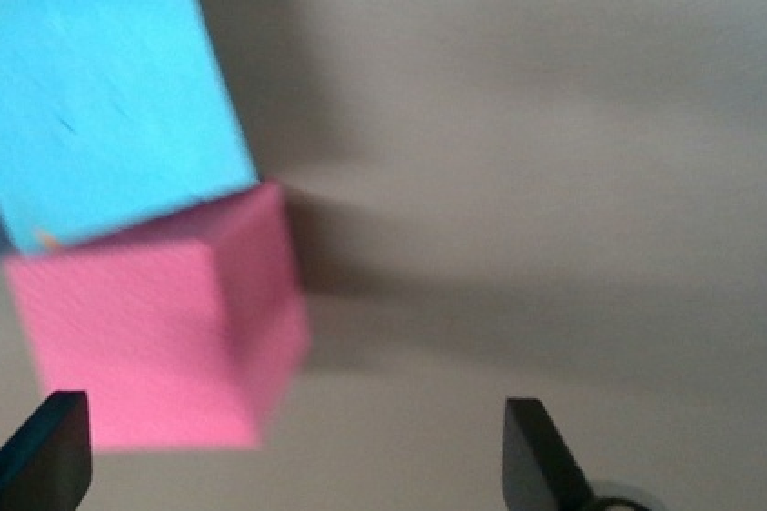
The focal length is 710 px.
To line the gripper up with the red cube located at <164, 335>, it needs to move 4 cm to the left.
The along-axis distance from the fingertips to the red cube located at <164, 335> works out to 2 cm.
